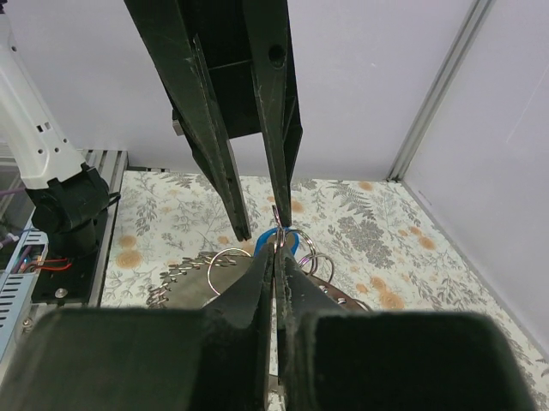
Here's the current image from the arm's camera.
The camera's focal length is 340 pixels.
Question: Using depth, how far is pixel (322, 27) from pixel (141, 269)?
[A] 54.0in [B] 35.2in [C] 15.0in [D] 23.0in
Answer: [D]

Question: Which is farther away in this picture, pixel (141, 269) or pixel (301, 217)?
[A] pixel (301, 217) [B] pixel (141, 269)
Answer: [A]

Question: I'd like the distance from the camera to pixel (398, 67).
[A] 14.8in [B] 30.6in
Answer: [B]

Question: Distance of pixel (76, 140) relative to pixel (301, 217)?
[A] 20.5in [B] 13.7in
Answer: [A]

